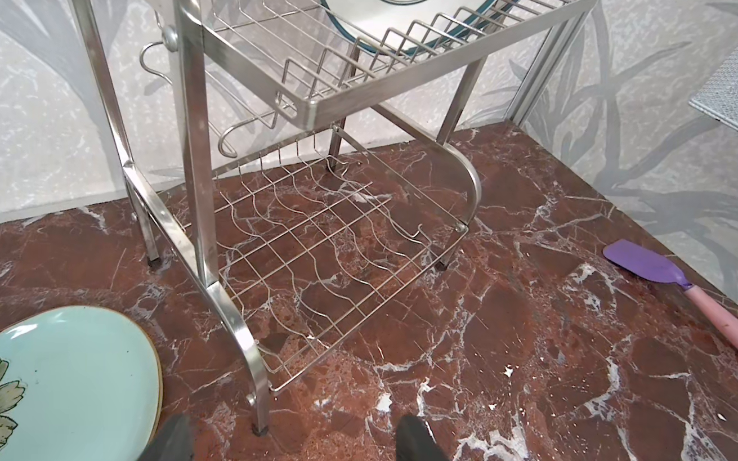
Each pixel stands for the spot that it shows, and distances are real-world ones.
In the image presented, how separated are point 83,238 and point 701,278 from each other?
0.889 m

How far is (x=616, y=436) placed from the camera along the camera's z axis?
1.528 feet

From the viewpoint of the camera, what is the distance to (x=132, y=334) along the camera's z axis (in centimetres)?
35.6

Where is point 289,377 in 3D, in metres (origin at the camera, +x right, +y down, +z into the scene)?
(-0.088, 0.146, 0.398)

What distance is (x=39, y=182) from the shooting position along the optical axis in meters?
0.441

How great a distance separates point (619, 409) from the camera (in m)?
0.488

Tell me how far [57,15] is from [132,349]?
1.123ft

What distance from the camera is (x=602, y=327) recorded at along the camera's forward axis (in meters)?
0.562

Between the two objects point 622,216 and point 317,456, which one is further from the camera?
point 622,216

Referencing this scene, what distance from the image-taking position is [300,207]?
560mm

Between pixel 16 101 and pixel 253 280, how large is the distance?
34.3 centimetres

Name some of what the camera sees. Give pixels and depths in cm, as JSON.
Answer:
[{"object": "pale celadon flower plate", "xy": [30, 434], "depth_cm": 29.0}, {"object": "pink handle", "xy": [733, 327], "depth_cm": 58.9}]

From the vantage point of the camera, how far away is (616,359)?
533mm

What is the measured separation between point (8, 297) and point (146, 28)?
0.331m

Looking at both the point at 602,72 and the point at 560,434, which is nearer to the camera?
the point at 560,434

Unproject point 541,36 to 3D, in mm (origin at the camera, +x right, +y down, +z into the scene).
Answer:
(325, -354, 807)

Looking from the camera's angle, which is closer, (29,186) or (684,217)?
(29,186)

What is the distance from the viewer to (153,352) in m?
0.350
